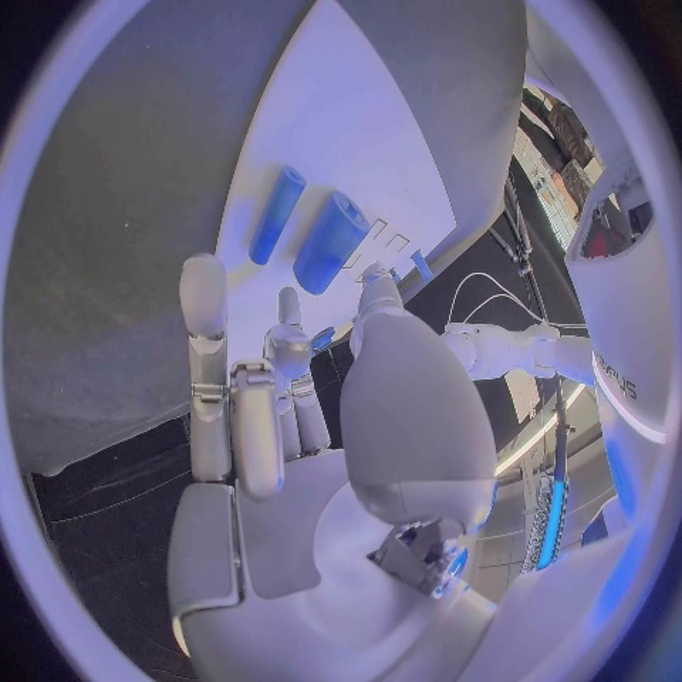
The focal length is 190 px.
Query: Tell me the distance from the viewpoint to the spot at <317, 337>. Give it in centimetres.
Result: About 36.9 centimetres from the camera.
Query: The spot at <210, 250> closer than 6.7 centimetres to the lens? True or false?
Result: False.
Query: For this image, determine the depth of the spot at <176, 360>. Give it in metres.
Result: Roughly 0.164 metres from the viewpoint.
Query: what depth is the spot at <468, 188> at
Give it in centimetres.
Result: The depth is 20.1 centimetres.
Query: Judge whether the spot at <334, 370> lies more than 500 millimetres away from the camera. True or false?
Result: True.
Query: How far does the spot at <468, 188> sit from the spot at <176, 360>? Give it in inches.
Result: 16.0 inches or so.
